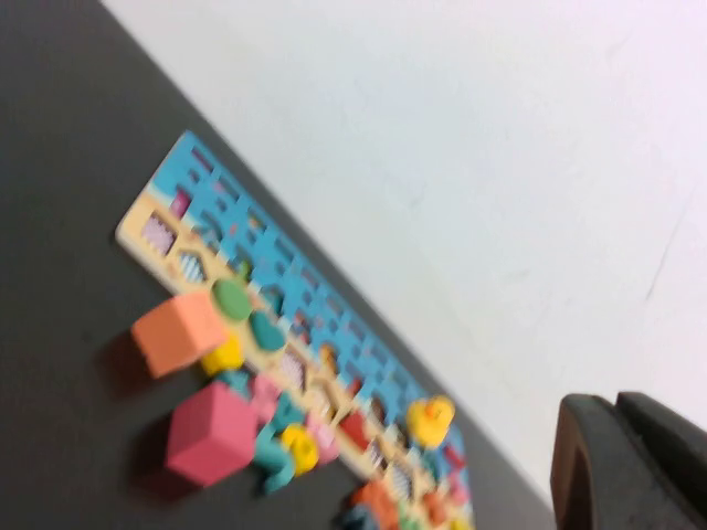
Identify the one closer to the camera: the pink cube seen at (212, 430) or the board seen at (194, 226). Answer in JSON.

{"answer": "pink cube"}

